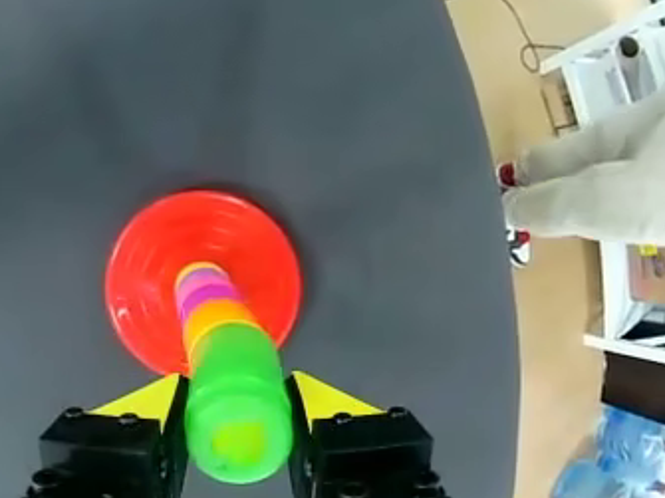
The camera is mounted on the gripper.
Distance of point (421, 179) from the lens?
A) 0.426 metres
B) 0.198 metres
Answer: A
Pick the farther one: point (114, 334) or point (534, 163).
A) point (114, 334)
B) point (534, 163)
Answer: B
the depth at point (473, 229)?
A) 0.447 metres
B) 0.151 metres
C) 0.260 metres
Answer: A
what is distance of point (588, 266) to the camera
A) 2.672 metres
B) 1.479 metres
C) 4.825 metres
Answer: B
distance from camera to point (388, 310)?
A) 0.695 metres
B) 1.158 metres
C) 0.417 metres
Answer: C
